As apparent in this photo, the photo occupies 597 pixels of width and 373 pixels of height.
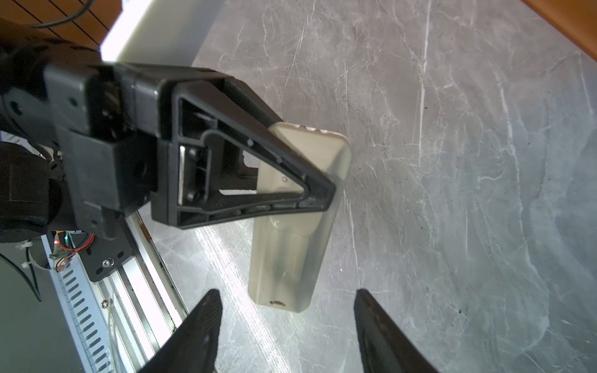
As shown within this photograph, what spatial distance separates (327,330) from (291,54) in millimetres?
399

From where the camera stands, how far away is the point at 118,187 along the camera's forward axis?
8.1 cm

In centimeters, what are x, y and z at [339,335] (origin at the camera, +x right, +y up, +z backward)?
(6.2, -18.7, -27.0)

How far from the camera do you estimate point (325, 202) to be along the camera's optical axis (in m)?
0.10

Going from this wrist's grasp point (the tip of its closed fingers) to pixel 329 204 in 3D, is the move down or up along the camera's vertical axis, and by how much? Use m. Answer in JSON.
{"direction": "up", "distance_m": 0.039}

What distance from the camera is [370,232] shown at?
0.29m

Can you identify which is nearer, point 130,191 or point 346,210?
point 130,191

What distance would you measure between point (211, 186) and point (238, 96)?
4.9 cm

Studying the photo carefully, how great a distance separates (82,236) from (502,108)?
653mm

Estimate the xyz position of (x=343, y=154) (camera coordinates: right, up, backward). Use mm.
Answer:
(26, 12, -105)

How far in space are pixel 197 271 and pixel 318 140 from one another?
279 millimetres

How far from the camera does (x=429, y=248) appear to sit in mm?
285

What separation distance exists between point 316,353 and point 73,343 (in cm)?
32.9

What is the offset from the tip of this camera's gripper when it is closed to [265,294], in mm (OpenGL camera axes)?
(-17, -25, -53)

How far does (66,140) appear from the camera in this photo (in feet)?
0.23

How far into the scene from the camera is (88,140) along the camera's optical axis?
0.233ft

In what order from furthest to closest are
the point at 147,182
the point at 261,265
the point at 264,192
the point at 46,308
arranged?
the point at 46,308 → the point at 261,265 → the point at 264,192 → the point at 147,182

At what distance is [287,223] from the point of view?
0.401ft

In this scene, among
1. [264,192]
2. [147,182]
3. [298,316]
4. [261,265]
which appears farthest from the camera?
[298,316]

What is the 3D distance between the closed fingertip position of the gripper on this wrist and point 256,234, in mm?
48

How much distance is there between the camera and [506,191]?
294 millimetres

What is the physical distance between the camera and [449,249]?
28.3 cm

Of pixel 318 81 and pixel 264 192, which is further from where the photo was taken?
pixel 318 81

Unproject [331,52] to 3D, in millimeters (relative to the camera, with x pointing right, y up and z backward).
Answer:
(68, 205, -357)

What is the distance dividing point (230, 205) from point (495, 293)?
35.8 cm

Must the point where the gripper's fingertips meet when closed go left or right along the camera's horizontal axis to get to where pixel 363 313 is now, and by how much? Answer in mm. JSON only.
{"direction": "right", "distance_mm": 30}

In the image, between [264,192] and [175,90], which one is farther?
[264,192]
